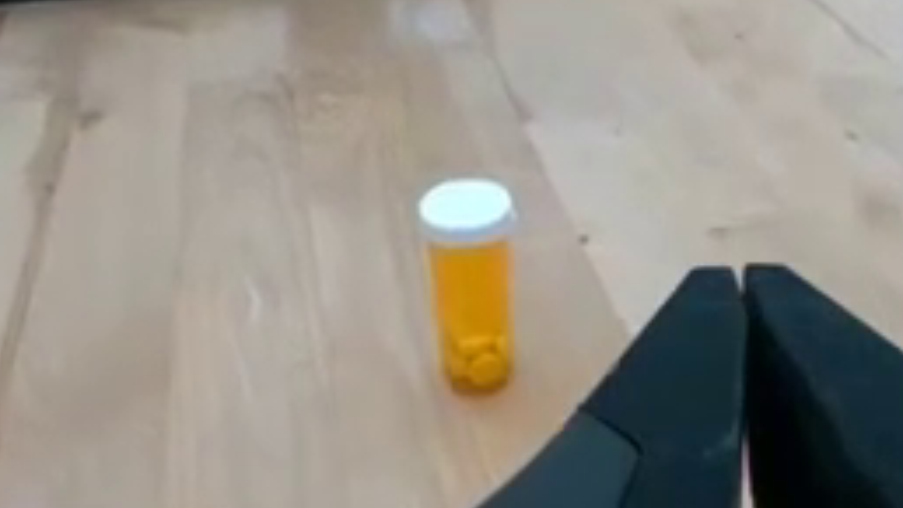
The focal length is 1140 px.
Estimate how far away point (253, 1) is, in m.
0.608
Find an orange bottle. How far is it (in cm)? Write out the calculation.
Location: (470, 285)
Opposite edges: (467, 180), (467, 390)
Apparent span = 390 - 180 = 210 px
Actual span ≈ 6.5 cm
Distance = focal length × actual span / apparent span = 1140 × 6.5 / 210 = 35.3 cm
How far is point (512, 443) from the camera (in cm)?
32.2
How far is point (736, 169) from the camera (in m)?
0.459
